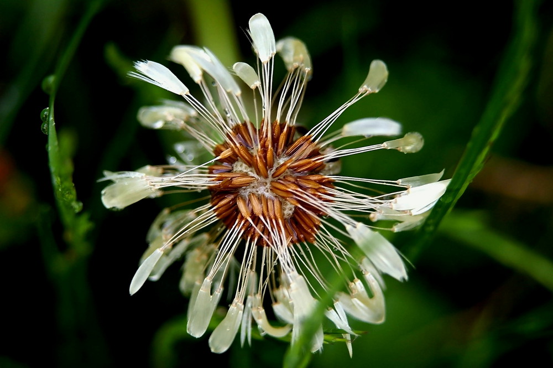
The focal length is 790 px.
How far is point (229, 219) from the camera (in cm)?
8.0
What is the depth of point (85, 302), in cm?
9.9
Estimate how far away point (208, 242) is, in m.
0.084
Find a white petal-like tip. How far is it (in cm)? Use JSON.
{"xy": [158, 76], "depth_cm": 7.8}
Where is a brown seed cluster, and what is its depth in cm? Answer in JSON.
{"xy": [270, 184], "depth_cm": 7.9}
